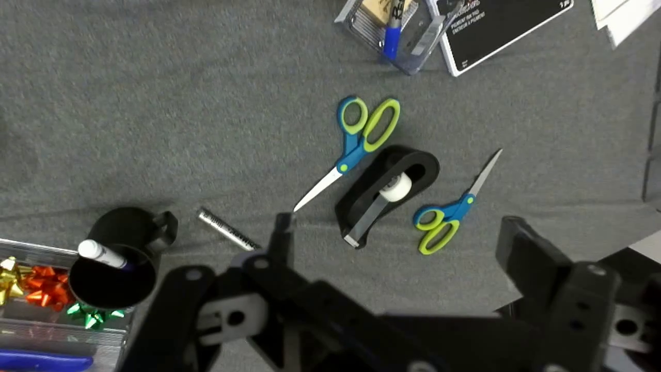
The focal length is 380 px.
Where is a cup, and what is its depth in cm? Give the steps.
Location: (111, 283)
Endpoints: (98, 308), (141, 208)
Size in pixels = sqrt((141 - 98)^2 + (308 - 208)^2) = 109 px
True size ≈ 12.0 cm
Depth = focal length * true size / size in pixels = 380 * 12.0 / 109 = 41.8 cm
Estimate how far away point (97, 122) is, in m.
0.426
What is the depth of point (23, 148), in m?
0.415
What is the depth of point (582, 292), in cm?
9.7
